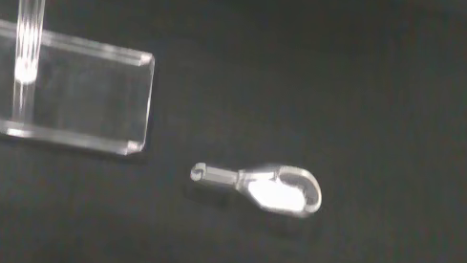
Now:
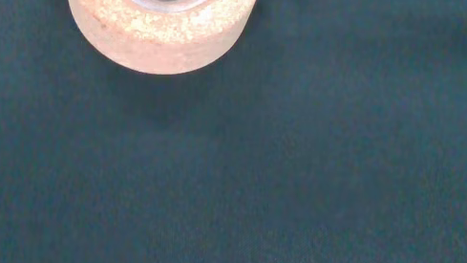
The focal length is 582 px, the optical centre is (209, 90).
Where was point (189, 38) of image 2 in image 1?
out of view
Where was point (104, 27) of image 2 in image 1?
out of view
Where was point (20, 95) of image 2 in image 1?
out of view
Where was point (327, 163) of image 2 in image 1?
out of view
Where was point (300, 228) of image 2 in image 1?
out of view
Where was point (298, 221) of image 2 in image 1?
out of view
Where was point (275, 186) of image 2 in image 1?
out of view
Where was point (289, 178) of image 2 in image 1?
out of view
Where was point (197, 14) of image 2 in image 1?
out of view
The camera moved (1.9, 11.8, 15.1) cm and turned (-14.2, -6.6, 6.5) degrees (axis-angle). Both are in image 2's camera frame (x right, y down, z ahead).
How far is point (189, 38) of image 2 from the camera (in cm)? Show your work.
Same point in image 1: out of view, so can't triangulate
Depth by eye ≈ 21.4 cm
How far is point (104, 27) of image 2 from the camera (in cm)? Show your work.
Same point in image 1: out of view, so can't triangulate
Depth by eye ≈ 21.3 cm
